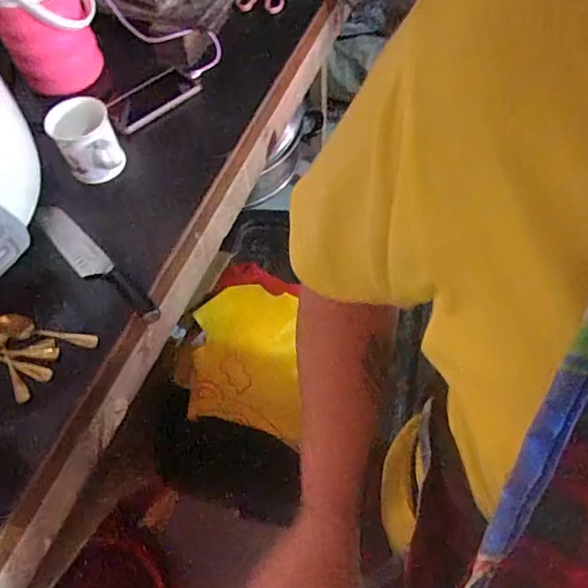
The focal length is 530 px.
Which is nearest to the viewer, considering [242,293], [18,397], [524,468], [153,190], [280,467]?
[524,468]

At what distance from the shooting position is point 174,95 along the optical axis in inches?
36.63

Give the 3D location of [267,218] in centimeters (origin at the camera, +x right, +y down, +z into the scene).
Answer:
(-5.9, -17.3, 119.6)

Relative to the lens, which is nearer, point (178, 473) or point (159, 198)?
point (178, 473)

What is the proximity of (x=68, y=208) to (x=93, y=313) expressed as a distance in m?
0.371

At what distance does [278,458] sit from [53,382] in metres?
0.445

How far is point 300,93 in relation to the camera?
105.3 centimetres

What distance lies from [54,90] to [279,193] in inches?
26.70

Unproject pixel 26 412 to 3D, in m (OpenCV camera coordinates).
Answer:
(-0.331, 0.146, 0.649)

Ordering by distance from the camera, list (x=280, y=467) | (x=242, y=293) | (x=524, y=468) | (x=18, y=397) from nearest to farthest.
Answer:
(x=524, y=468)
(x=18, y=397)
(x=242, y=293)
(x=280, y=467)

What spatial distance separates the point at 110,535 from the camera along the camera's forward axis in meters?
0.880

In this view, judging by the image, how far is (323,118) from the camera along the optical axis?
1.486 meters

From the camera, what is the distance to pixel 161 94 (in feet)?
3.050

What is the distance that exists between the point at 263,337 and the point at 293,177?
2.787 ft

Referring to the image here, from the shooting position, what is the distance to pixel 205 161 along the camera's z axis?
1083 millimetres

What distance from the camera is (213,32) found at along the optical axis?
0.907 metres

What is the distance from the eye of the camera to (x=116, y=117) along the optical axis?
0.921 m

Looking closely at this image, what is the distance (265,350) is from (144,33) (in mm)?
598

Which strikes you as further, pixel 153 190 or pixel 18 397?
pixel 153 190

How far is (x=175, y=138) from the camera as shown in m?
0.980

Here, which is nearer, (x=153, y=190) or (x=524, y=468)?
(x=524, y=468)

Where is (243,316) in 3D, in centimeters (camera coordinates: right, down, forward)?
(-8.1, 3.6, 84.8)

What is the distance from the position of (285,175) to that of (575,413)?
1374 mm
